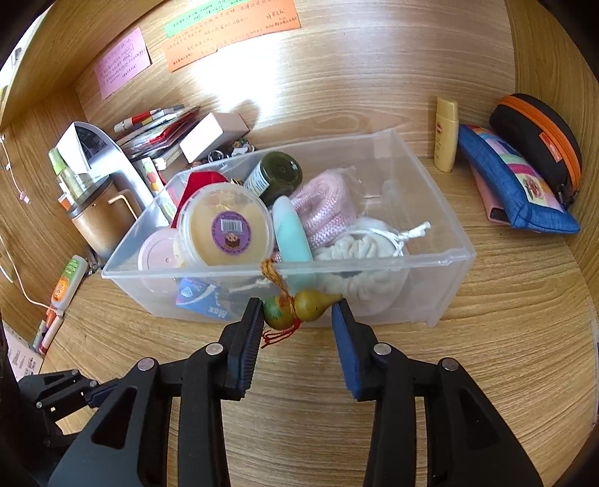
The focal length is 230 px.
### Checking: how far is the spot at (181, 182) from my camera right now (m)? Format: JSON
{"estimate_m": 0.258}

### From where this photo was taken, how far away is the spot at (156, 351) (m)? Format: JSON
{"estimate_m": 0.170}

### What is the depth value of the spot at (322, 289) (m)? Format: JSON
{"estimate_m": 0.116}

